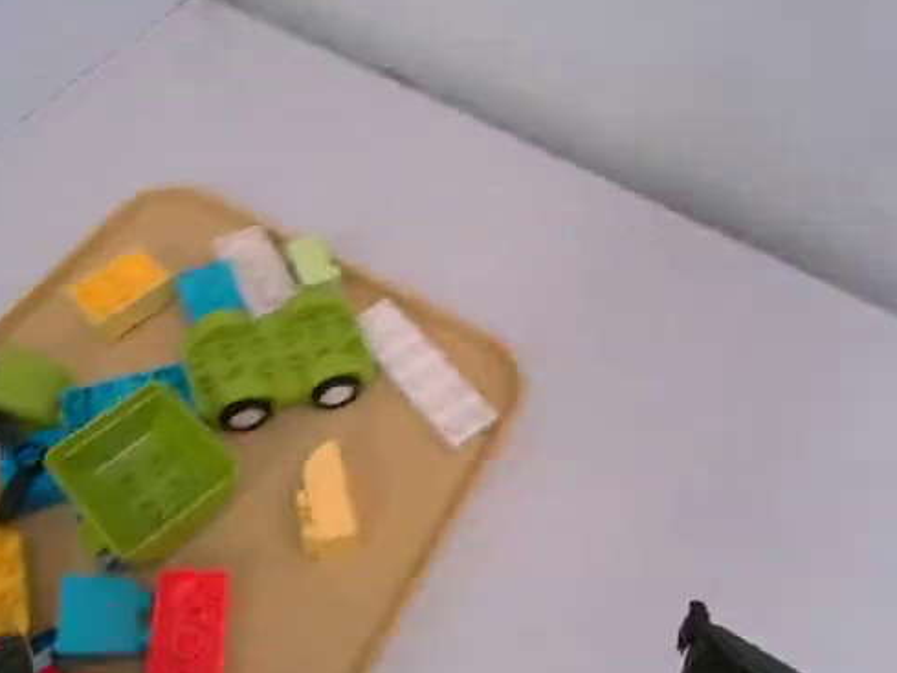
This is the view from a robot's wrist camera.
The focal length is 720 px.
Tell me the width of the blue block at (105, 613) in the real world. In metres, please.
Looks like 0.04 metres.
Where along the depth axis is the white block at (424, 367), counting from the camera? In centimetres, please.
39 centimetres.
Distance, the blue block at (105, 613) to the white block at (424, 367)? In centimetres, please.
Close to 20 centimetres.
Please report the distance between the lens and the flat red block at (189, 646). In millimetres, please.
Roughly 313 millimetres from the viewpoint.
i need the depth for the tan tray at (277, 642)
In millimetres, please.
Maybe 327 millimetres.
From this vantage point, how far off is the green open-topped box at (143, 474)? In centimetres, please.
Roughly 34 centimetres.
